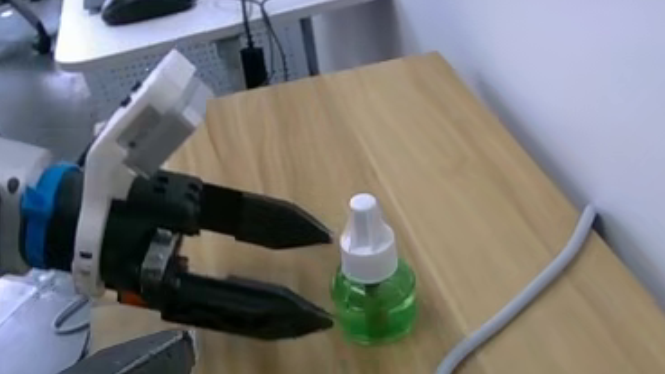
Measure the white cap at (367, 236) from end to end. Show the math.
Physical span ≈ 4.6 cm
Edge pixels: (364, 194), (372, 284)
Span in the image = √((372 − 364)² + (284 − 194)²) = 90 px
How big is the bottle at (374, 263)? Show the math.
Physical span ≈ 7.7 cm
Edge pixels: (374, 197), (374, 344)
Span in the image = 344 − 197 = 147 px
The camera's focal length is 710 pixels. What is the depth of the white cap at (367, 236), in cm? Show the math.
Distance = focal length × physical span ÷ span in the image = 710 × 4.6 ÷ 90 = 36.3 cm
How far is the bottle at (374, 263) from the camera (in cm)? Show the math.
Distance = focal length × physical span ÷ span in the image = 710 × 7.7 ÷ 147 = 37.2 cm
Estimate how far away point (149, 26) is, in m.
0.852
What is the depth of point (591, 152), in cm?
45.1
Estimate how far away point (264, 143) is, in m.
0.539
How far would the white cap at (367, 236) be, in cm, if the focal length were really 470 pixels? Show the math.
Distance = focal length × physical span ÷ span in the image = 470 × 4.6 ÷ 90 = 24.0 cm
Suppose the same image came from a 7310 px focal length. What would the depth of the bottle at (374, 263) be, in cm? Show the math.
Distance = focal length × physical span ÷ span in the image = 7310 × 7.7 ÷ 147 = 382.9 cm
